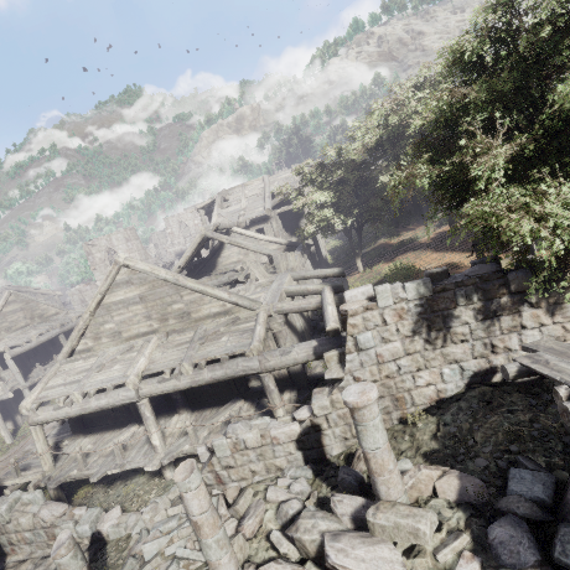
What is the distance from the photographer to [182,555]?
27.9ft

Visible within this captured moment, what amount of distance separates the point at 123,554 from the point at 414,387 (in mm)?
8637

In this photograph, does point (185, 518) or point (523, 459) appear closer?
point (523, 459)

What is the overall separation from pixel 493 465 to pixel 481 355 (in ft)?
8.13

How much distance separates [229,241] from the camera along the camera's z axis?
2266 cm

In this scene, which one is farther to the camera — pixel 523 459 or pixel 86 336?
pixel 86 336

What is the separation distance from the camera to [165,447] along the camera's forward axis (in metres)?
12.5

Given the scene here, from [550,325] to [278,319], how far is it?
25.1 ft

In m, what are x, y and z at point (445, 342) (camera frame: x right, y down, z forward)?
(3.48, 1.29, 8.95)

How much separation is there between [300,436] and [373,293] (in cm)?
386

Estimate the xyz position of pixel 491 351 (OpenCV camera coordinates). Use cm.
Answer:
(443, 146, 891)

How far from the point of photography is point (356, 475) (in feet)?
27.5

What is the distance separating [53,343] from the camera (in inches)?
1205

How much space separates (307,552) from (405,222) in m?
30.3

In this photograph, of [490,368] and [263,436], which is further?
[263,436]

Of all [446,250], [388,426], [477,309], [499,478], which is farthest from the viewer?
[446,250]

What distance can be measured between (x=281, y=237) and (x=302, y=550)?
85.5ft

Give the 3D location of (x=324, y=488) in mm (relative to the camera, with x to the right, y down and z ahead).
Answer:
(850, 4605, 8849)

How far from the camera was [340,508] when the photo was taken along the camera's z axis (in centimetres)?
744

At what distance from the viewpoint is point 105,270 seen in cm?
4428

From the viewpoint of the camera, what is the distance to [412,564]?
19.3ft

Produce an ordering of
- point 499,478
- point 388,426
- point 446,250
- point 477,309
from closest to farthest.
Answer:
point 499,478 → point 477,309 → point 388,426 → point 446,250

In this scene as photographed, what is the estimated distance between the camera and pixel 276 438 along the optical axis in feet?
31.4
